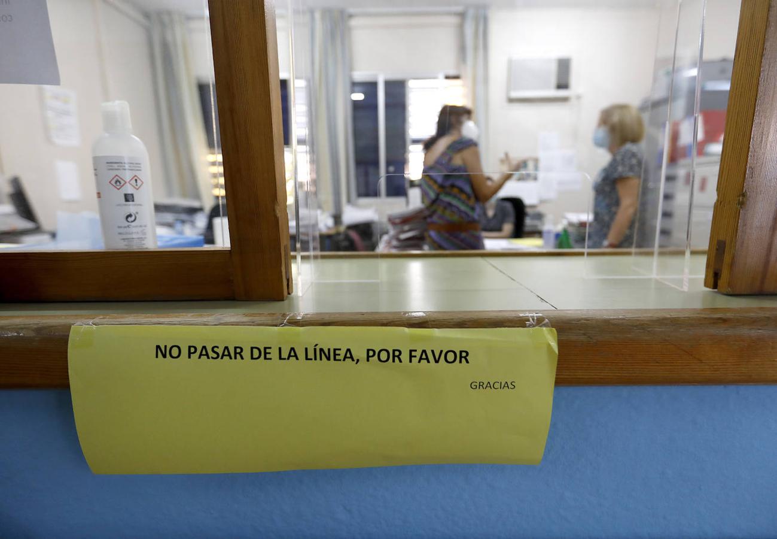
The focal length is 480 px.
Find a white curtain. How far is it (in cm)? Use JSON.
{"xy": [332, 109], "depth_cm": 396.9}
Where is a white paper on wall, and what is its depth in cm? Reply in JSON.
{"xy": [61, 116], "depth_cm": 217.2}
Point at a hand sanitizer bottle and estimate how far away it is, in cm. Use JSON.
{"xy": [122, 182], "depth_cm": 71.7}
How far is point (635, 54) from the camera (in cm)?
382.9
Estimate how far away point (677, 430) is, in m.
0.646
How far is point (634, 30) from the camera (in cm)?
379.0
